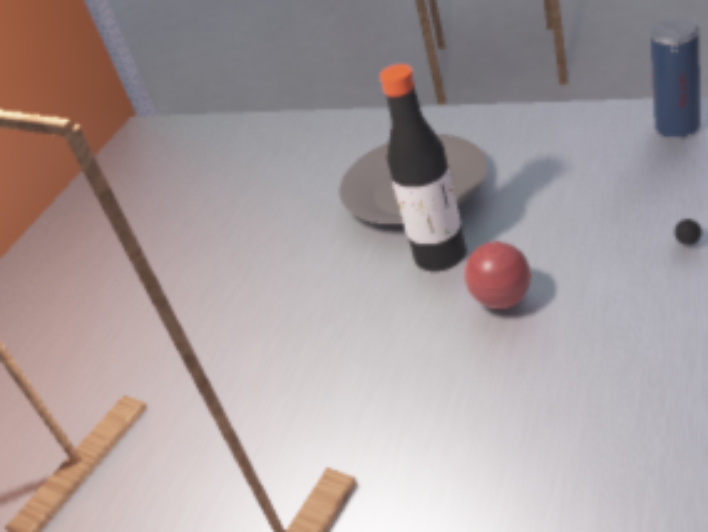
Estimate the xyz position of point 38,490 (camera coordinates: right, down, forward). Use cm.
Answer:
(-29.0, 20.6, 83.0)

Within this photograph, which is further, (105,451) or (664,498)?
(105,451)

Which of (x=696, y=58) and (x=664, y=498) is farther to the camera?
(x=696, y=58)

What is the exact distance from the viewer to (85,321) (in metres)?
1.025

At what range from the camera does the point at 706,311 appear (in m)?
0.800

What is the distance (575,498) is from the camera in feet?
2.276

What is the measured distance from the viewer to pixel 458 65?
2834 millimetres

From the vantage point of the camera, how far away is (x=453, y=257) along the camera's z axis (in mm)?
929

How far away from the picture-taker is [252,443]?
2.698 ft

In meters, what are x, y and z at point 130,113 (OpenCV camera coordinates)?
(-0.361, -0.249, 1.404)

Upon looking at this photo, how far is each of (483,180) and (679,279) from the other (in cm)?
26.3

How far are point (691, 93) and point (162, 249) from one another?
66.7 cm

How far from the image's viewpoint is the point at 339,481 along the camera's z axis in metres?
0.750

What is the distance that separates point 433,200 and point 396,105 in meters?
0.110

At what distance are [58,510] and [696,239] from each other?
0.665m

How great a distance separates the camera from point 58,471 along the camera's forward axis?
2.763 feet

